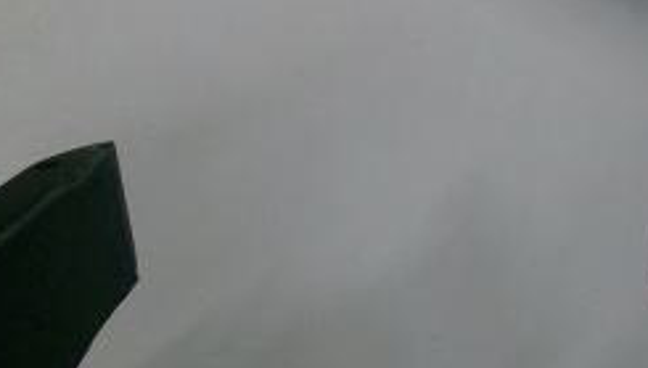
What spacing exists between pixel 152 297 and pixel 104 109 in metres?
0.06

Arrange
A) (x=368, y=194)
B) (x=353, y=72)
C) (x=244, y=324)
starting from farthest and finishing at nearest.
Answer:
(x=353, y=72) → (x=368, y=194) → (x=244, y=324)

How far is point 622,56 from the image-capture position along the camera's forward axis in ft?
0.63

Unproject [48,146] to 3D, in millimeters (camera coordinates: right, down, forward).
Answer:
(-70, -10, 151)

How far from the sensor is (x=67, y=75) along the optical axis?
0.538 ft

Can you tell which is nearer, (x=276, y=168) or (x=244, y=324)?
(x=244, y=324)

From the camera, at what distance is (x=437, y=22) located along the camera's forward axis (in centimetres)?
19.2

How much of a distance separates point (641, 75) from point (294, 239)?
0.13m

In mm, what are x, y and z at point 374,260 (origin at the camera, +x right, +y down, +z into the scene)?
(13, 19, 143)

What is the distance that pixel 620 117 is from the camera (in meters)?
0.18

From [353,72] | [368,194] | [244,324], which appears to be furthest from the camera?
[353,72]

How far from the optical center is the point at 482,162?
162 millimetres

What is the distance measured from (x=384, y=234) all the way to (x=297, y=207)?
0.077 ft

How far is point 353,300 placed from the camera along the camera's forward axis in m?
0.14

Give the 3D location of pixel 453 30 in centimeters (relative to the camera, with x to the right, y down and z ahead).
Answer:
(4.4, -5.1, 19.0)

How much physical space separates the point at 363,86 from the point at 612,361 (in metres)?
0.10

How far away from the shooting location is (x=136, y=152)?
15.3cm

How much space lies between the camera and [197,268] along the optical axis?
0.451 ft

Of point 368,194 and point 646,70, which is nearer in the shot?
point 368,194

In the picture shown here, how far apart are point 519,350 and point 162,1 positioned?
146 mm

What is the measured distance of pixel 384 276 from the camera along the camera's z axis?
5.54 inches

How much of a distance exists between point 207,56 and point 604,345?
0.439 feet
